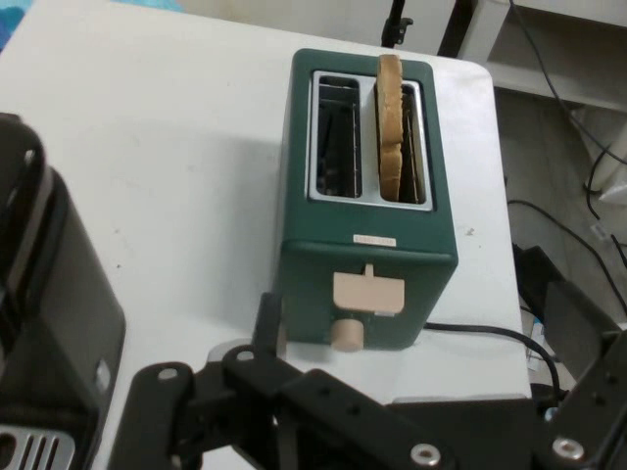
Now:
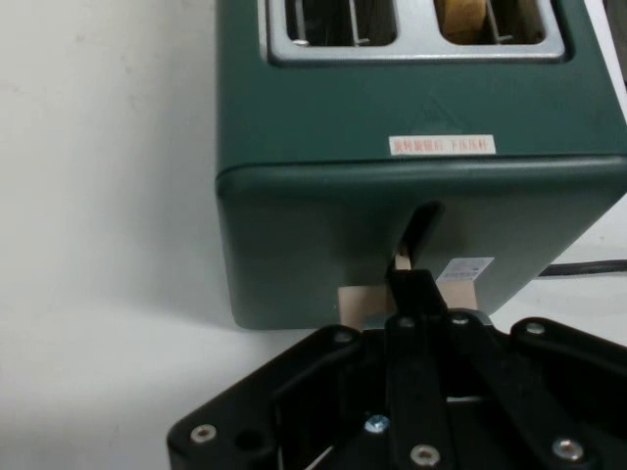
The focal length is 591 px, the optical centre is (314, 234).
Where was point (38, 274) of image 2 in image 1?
[156, 297]
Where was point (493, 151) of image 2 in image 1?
[395, 245]
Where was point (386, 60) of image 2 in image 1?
[355, 203]
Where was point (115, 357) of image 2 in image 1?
[195, 347]
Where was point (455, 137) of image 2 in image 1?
[380, 237]
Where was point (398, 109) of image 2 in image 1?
[358, 224]
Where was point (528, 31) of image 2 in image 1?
[418, 198]
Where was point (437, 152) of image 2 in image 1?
[372, 243]
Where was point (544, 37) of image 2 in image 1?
[424, 202]
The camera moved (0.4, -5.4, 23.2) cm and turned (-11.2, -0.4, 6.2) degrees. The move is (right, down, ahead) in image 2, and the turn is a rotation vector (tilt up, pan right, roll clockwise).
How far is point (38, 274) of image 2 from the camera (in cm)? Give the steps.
In image 1: (156, 297)
Lens distortion: small
With the camera's turn undone = (156, 297) rotated by (11.2, 0.4, -6.2) degrees = (163, 198)
Disparity in x = 163 − 38 = 125 px
Pixels from centre = 163 − 314 = -151 px
Depth = (focal length × move right − pixels from centre × move ahead) ÷ disparity = (591 × 0.4 − (-151) × 23.2) ÷ 125 = (236.4 − (-3503.2)) ÷ 125 = 3739.6 ÷ 125 = 29.9 cm
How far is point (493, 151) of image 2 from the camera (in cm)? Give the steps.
In image 1: (395, 245)
Lens distortion: small
With the camera's turn undone = (395, 245) rotated by (11.2, 0.4, -6.2) degrees = (395, 119)
Disparity in x = 395 − 493 = -98 px
Pixels from centre = 395 − 314 = 81 px
Depth = (focal length × move right − pixels from centre × move ahead) ÷ disparity = (591 × 0.4 − 81 × 23.2) ÷ (-98) = (236.4 − 1879.2) ÷ (-98) = -1642.8 ÷ (-98) = 16.8 cm
